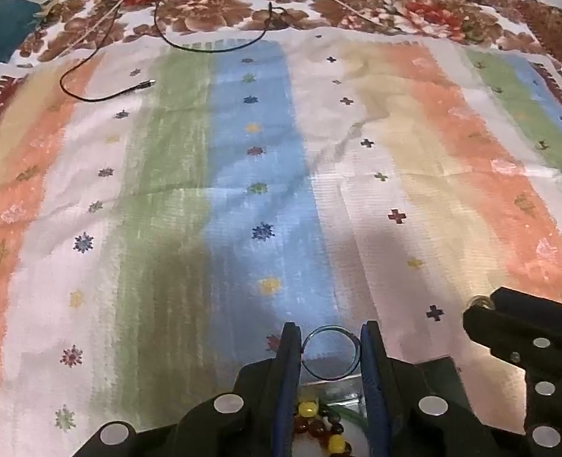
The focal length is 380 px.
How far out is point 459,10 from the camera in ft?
2.451

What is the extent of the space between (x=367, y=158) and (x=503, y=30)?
0.684m

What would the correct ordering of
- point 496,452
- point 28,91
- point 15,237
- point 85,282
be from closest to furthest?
point 496,452 → point 85,282 → point 15,237 → point 28,91

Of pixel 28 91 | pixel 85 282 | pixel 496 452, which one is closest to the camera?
pixel 496 452

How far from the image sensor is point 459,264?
1.137 ft

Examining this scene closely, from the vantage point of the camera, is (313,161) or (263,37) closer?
(313,161)

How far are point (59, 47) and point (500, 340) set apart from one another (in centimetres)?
88.7

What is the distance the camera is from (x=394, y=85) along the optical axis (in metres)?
0.550

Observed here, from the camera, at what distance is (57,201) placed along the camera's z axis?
39.1 cm

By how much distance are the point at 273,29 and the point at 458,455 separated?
75.6cm

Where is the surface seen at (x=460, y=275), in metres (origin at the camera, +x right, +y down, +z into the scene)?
(0.177, 0.046, 0.339)

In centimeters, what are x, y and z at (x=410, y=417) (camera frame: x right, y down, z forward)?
(2.7, 4.0, 6.9)

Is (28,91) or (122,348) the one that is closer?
(122,348)

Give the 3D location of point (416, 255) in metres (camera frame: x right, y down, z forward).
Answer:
(0.133, 0.027, 0.353)

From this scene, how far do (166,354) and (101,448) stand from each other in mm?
241

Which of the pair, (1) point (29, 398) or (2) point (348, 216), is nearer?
(1) point (29, 398)

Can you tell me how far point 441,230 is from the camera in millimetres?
372

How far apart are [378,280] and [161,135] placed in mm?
325

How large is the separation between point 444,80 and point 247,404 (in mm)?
665

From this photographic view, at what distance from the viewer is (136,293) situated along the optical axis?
1.052 feet

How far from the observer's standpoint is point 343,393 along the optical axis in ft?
0.841

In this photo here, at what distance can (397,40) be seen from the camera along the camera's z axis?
0.675m

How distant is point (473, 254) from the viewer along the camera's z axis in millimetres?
355
